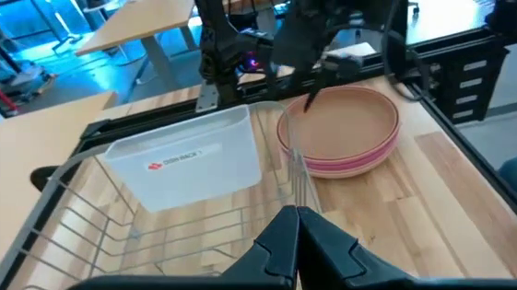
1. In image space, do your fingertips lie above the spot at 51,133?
no
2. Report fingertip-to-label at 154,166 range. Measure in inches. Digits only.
12.8
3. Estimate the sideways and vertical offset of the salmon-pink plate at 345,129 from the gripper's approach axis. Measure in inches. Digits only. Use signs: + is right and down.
4.6, 2.1
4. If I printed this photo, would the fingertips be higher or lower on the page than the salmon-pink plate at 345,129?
lower
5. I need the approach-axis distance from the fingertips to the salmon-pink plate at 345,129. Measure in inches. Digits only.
15.7
